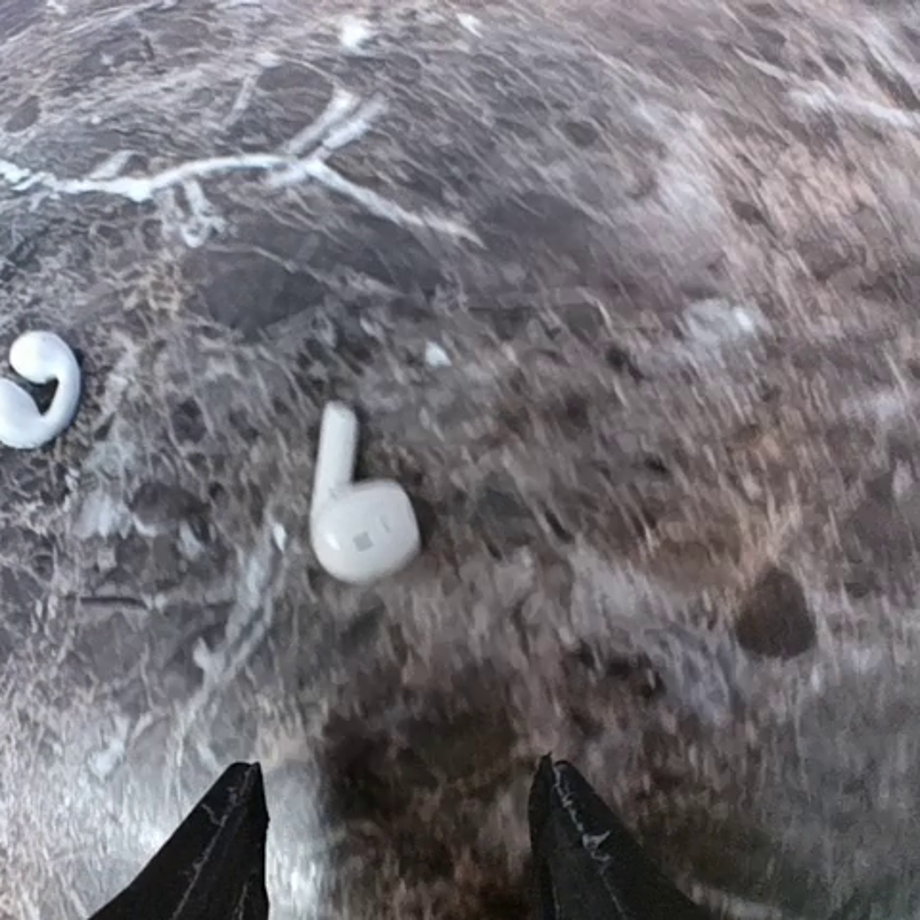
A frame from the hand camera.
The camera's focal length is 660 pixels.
Give me the depth of the white earbud at (41, 355). Around 5.2 inches.
Is the white earbud at (41, 355) located at the right of the gripper, in this picture? No.
Tell me whether the white earbud at (41, 355) is above or below the gripper axis in the wrist view, and how far. Up by 2.0 inches.
